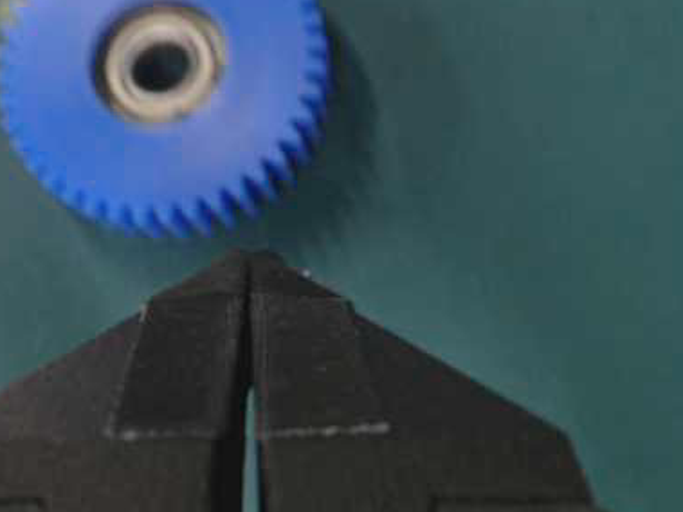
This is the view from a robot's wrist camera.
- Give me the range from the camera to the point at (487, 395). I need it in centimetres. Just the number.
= 10.0
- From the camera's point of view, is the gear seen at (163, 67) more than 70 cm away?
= no
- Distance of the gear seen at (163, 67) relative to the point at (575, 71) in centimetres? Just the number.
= 10.3
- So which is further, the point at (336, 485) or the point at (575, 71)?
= point at (575, 71)
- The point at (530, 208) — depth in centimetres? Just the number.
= 29.0
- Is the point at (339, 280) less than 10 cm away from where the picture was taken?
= no
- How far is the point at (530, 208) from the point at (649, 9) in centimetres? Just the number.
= 5.9
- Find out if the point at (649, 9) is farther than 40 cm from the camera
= no
